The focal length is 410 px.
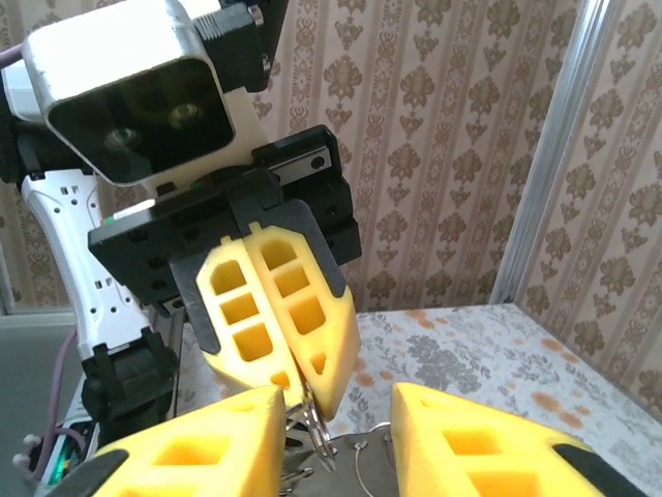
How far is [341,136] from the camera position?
28.48 inches

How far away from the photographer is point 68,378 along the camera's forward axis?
0.562 m

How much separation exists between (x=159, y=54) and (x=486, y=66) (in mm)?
780

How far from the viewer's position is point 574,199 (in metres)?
0.804

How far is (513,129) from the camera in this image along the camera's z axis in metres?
0.811

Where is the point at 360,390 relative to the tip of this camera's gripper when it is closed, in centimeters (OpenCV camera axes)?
(3.9, 17.8, 51.2)

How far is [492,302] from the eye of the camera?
98.6cm

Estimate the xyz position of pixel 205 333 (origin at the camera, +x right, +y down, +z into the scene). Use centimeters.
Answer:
(-4.0, 2.7, 12.6)

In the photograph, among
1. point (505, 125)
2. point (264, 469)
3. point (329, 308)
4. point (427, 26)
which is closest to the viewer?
point (264, 469)

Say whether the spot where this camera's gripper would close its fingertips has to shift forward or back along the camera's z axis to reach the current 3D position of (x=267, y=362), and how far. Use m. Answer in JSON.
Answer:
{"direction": "forward", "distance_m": 0.029}

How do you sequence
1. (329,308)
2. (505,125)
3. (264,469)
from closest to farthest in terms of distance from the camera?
1. (264,469)
2. (329,308)
3. (505,125)

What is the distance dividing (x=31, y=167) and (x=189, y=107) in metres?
0.399

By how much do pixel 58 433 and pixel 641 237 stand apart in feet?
2.992

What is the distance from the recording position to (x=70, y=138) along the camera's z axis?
0.099 metres

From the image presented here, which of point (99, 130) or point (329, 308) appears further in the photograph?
point (329, 308)

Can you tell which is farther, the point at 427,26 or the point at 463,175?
the point at 463,175

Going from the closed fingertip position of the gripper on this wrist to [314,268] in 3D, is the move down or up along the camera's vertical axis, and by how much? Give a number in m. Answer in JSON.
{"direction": "up", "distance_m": 0.029}

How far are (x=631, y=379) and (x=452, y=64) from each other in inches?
25.23

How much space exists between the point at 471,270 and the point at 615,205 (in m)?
0.315

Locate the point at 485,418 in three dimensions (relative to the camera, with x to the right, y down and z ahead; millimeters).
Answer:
(27, 30, 71)

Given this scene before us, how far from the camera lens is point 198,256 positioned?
13.8cm

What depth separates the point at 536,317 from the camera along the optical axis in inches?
35.73

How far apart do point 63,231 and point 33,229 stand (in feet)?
1.032

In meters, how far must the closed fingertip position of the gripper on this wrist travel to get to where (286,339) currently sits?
0.036

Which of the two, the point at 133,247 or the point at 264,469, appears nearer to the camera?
the point at 264,469

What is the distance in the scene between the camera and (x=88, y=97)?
3.64 inches

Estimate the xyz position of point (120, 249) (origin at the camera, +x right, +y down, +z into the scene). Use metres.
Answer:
(-0.076, 0.000, 0.143)
